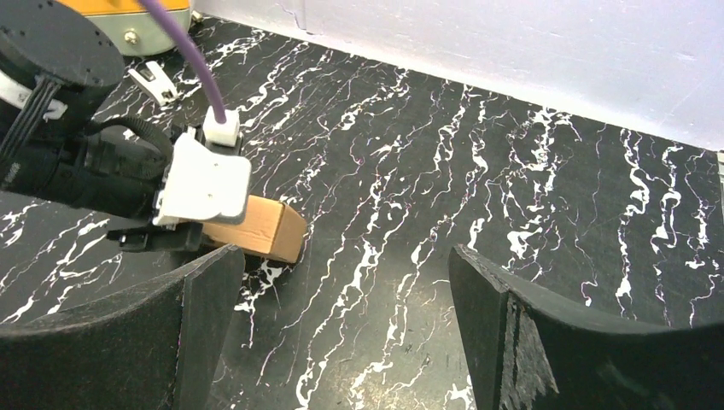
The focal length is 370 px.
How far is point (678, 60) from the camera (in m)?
0.516
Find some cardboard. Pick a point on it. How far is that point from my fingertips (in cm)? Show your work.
Where the fingertips would meet: pixel (343, 252), depth ≈ 14.9 cm
Cardboard: pixel (270, 232), depth ≈ 35.2 cm
Ahead = object depth - fingertip depth = 35.2 - 14.9 = 20.3 cm
Right of the fingertips ≈ -8.0 cm
Down from the fingertips ≈ 0.5 cm
Total distance = √(ahead² + right² + down²) = √(20.3² + (-8.0)² + 0.5²) = 21.8 cm
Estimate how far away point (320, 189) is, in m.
0.517
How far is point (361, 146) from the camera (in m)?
0.566
